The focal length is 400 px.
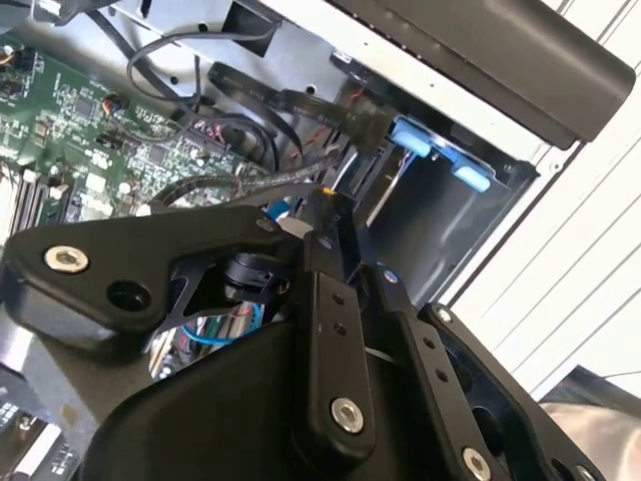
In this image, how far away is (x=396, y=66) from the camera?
0.141m

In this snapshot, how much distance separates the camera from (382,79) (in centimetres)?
16.6

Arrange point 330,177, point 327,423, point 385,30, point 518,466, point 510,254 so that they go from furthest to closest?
point 510,254 > point 330,177 > point 385,30 > point 518,466 > point 327,423

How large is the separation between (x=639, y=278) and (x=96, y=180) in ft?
1.625

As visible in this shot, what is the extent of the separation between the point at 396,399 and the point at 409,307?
0.035 metres

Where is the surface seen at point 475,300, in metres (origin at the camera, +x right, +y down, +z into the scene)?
(0.152, 0.060, 0.384)

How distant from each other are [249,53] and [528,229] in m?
0.280

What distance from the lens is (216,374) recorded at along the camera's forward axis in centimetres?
7.0

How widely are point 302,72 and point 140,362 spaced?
0.178m

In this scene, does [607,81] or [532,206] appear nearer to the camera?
[607,81]

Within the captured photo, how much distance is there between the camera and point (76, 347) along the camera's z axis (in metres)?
0.066

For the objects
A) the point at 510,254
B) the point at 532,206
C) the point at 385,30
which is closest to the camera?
the point at 385,30

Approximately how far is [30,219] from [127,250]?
300 mm

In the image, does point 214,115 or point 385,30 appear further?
point 214,115

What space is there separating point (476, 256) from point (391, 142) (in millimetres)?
64

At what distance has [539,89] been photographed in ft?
0.472

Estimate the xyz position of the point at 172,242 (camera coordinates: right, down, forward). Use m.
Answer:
(-0.032, 0.001, 0.088)

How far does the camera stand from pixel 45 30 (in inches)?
11.08

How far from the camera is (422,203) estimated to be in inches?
10.13

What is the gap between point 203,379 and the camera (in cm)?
6.8

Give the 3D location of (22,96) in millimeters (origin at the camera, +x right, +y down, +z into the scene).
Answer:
(-219, -105, 290)

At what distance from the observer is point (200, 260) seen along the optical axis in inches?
3.65

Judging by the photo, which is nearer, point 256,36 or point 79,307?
point 79,307
